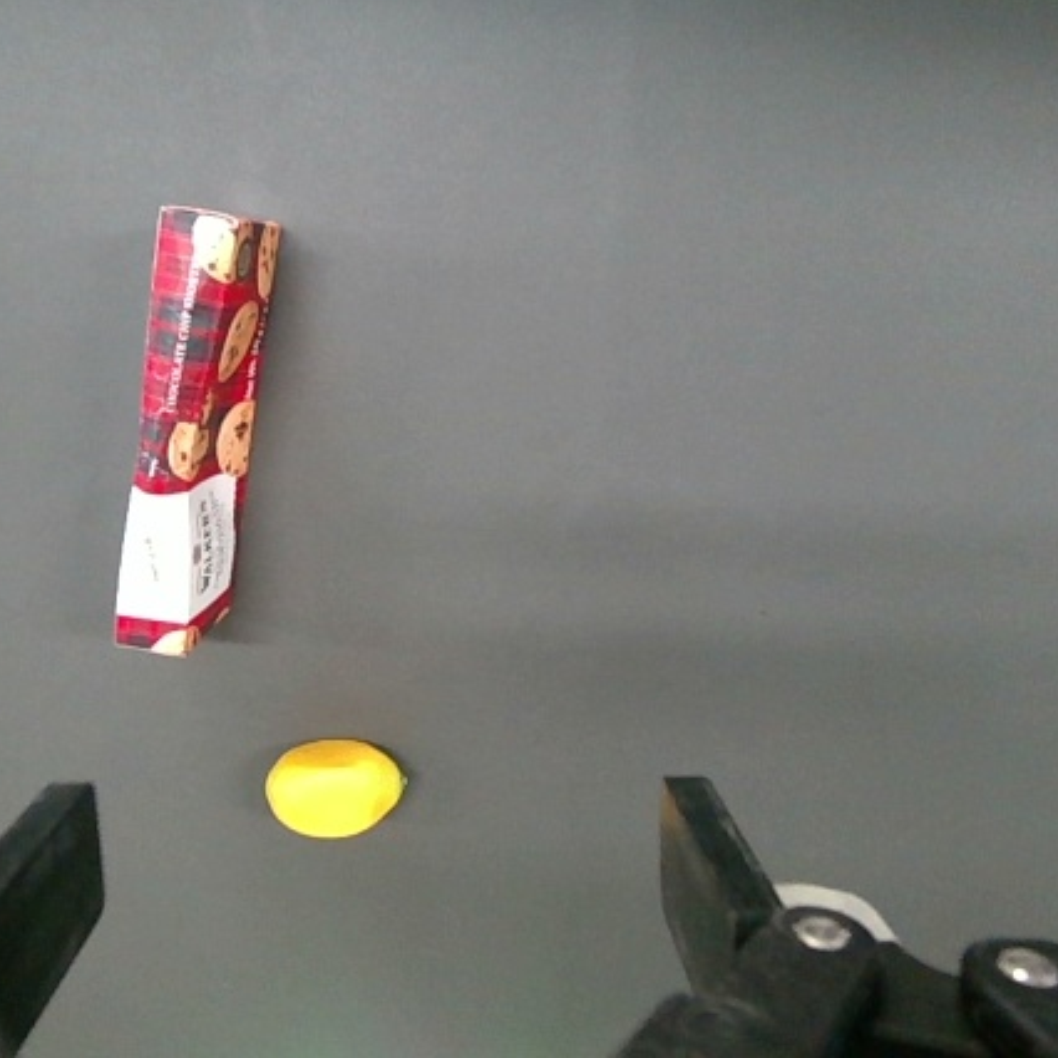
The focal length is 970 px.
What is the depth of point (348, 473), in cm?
57.0
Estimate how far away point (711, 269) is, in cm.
54.7
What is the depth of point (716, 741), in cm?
61.3
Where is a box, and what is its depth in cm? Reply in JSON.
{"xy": [214, 269], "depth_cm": 46.6}
